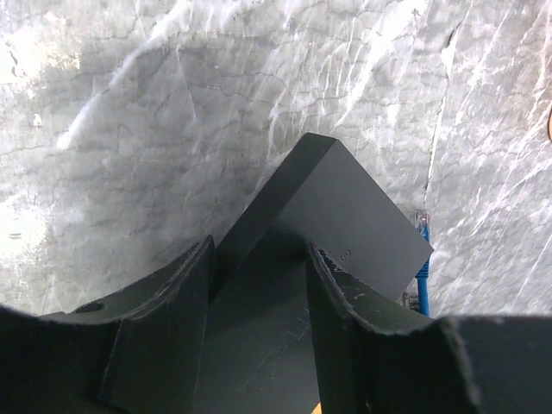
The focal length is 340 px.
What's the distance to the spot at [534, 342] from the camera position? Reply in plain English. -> The camera is 32 millimetres from the spot at [534, 342].
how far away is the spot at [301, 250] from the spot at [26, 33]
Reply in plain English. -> Close to 125 millimetres.
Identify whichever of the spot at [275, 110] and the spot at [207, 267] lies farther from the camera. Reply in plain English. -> The spot at [275, 110].
